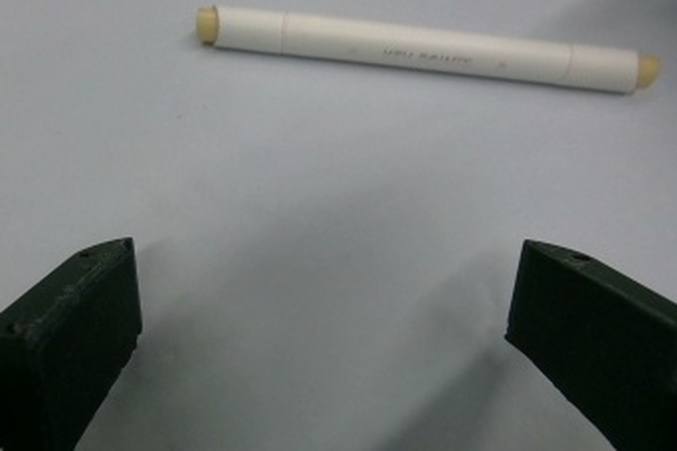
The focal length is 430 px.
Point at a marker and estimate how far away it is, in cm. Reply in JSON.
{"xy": [420, 48], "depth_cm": 13.6}
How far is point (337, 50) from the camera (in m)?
0.14
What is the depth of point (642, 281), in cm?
11.4
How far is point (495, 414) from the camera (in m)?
0.10
